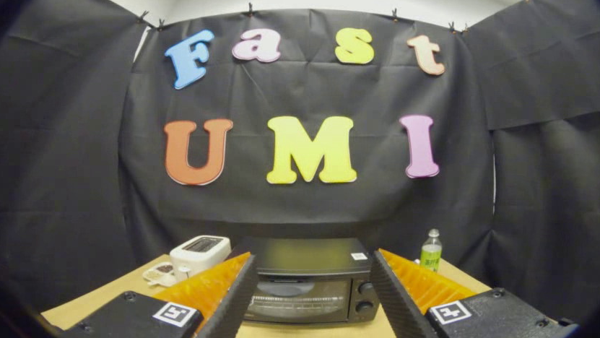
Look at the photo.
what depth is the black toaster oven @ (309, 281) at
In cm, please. 38.7 centimetres.
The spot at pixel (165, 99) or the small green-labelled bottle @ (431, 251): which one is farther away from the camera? The spot at pixel (165, 99).
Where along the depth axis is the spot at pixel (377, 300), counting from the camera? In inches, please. 15.1 inches.
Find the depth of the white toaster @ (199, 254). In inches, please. 20.6 inches.
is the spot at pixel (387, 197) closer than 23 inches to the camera No.
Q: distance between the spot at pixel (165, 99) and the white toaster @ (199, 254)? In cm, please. 87.6 centimetres.
